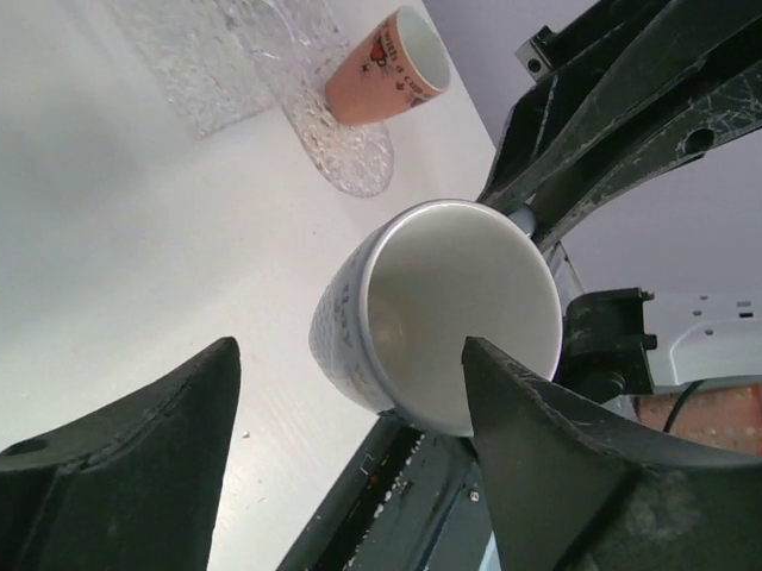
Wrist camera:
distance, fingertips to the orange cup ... 28.2cm
